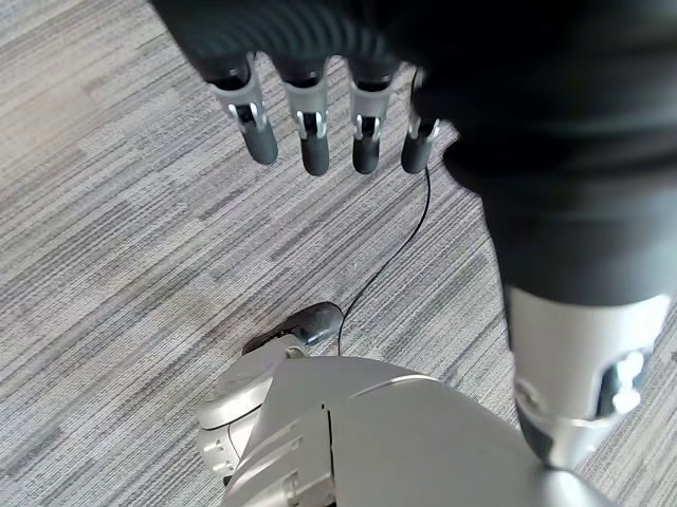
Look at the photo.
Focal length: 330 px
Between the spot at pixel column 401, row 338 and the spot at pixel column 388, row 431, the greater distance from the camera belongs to the spot at pixel column 401, row 338.
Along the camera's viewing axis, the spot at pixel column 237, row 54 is 9 cm out.
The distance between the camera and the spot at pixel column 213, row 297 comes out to 58 cm.
